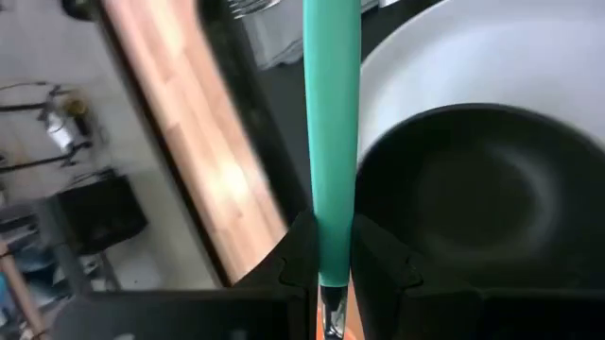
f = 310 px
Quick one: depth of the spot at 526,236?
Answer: 20.7 centimeters
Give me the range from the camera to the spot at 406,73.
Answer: 23.9 centimeters
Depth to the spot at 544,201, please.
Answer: 20.0 centimeters
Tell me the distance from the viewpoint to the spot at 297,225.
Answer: 9.4 centimeters
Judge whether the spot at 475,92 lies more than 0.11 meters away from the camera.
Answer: yes
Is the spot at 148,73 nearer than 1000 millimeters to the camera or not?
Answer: yes
